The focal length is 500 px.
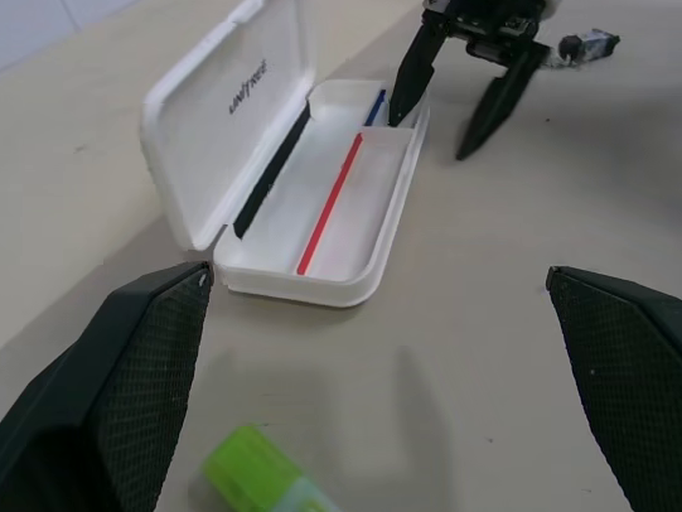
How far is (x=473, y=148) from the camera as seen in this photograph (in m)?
0.291

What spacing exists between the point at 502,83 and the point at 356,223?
0.121 m

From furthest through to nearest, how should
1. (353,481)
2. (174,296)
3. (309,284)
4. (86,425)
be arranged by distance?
(309,284)
(353,481)
(174,296)
(86,425)

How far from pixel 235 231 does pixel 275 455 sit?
0.124m

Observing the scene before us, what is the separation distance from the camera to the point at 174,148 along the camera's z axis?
200mm

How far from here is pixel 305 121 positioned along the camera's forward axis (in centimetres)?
34.7

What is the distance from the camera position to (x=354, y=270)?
0.247 meters

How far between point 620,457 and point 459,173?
0.223 metres

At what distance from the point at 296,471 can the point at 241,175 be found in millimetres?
157

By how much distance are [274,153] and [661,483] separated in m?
0.264

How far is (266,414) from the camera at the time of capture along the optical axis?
0.195 meters

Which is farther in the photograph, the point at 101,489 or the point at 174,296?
the point at 174,296

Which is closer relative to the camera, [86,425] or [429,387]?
[86,425]

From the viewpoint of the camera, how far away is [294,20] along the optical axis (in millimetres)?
294

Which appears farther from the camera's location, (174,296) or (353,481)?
(353,481)

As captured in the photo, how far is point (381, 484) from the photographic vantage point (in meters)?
0.169

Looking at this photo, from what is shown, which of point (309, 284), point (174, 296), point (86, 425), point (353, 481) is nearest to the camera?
point (86, 425)

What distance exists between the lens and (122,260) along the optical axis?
11.10 inches

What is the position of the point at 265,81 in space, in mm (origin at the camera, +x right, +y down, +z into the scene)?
(-42, -98, 276)

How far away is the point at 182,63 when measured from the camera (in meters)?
0.197

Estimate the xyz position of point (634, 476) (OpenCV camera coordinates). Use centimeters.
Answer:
(4.4, 3.3, 7.4)

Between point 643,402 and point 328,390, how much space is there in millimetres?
140

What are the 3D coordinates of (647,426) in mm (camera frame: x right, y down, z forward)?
(44, 25, 71)
